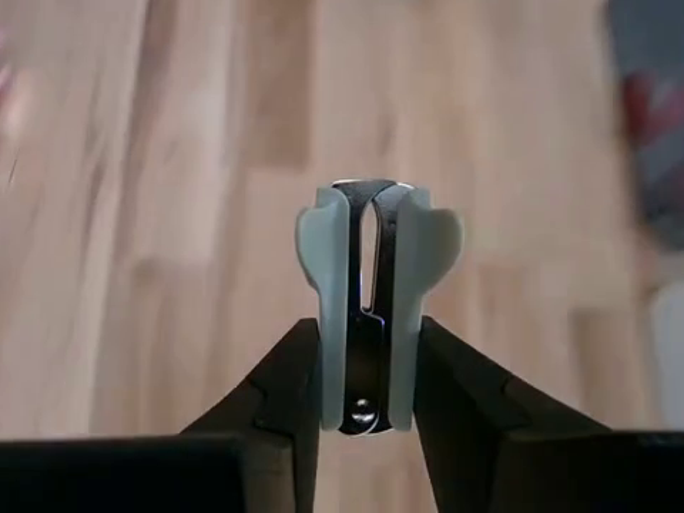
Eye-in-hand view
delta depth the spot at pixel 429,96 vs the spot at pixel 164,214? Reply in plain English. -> 4.9 cm behind.
